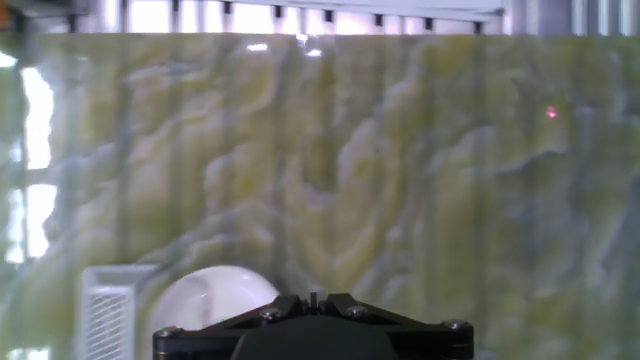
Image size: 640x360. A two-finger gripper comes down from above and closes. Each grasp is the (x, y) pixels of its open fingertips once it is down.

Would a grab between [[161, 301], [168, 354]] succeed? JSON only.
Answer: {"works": false, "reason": "finger_hits_object"}

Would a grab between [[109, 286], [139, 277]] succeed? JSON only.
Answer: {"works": false, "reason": "too_narrow"}

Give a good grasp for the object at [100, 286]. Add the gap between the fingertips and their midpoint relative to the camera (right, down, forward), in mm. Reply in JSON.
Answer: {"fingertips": [[110, 298], [112, 260]], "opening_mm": 27, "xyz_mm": [-148, 73, 319]}

